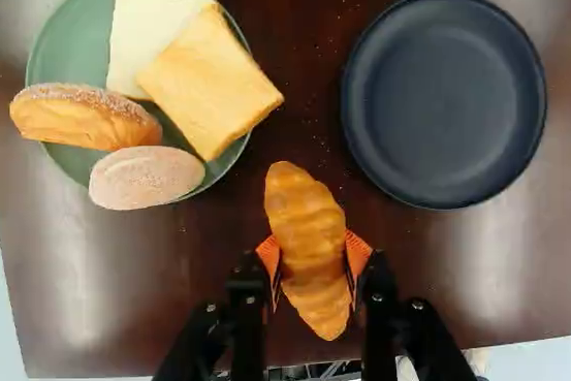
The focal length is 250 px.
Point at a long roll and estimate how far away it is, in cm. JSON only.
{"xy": [88, 117], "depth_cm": 23.4}
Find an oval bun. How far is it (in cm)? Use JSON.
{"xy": [146, 178], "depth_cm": 23.9}
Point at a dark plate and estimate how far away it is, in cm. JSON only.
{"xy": [443, 100], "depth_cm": 30.6}
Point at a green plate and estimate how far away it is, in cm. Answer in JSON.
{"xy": [70, 37], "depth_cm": 26.8}
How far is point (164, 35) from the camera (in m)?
0.254
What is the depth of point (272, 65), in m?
0.295
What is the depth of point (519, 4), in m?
0.300
